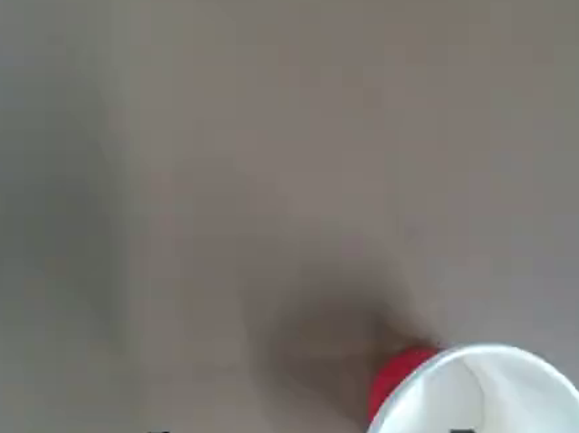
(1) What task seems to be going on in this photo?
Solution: The task can't be told for sure, but it may involve picking up or putting down a cup.
(2) Looking at this photo, what's the depth of the red cup at (x=541, y=425), in centimetres?
Solution: 18 centimeters
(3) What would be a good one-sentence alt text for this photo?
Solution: A red cup with a white inside sits at the bottom right of a blurry, plain grey-brown surface.
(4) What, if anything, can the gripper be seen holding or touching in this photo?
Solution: The gripper can't clearly be seen holding or touching anything.
